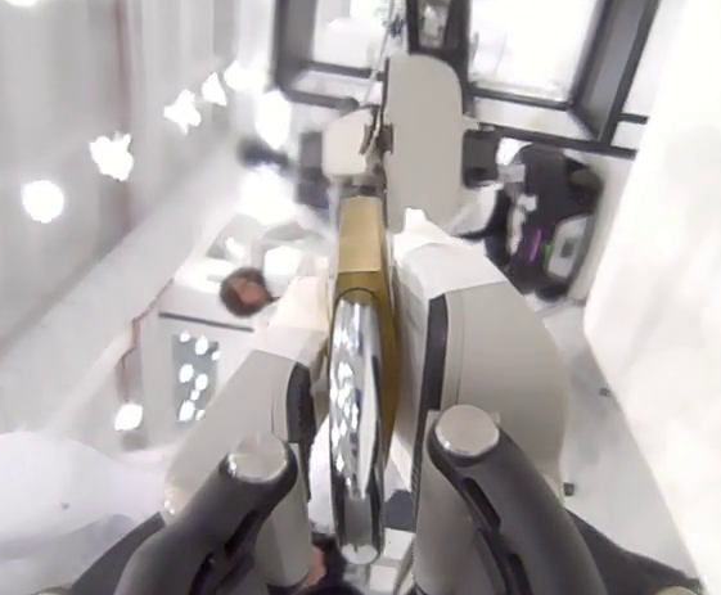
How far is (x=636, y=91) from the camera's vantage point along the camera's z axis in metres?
1.15

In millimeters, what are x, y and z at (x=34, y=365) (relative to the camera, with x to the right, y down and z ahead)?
(-2446, 505, 4647)

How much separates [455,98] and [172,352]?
590.4cm

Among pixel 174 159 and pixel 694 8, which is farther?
pixel 174 159

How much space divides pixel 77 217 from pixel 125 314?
2.888 feet

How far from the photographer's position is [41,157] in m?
4.61

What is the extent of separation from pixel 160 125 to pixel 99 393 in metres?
2.45

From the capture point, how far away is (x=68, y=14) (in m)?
4.54

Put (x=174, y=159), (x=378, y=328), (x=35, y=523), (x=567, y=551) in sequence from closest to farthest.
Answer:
(x=567, y=551), (x=378, y=328), (x=35, y=523), (x=174, y=159)

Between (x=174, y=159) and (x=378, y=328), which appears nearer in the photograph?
(x=378, y=328)

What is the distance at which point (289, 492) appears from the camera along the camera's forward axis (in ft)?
0.28

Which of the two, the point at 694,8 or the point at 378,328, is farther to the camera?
the point at 694,8

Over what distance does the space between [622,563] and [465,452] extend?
0.97 inches

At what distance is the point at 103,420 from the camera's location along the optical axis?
17.166 ft

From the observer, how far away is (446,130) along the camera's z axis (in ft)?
0.72

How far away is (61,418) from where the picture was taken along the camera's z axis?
4586 millimetres

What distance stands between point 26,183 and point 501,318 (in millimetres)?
5125

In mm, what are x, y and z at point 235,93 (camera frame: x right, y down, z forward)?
(-1253, -2060, 6219)

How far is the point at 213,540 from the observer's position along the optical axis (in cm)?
7.8

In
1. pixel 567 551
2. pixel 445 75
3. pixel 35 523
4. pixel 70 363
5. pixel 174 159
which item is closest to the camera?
pixel 567 551

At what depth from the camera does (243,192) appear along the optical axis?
598.0 centimetres

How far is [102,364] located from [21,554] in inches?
192.65

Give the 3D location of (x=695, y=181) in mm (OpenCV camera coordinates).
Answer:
(239, -83, 428)
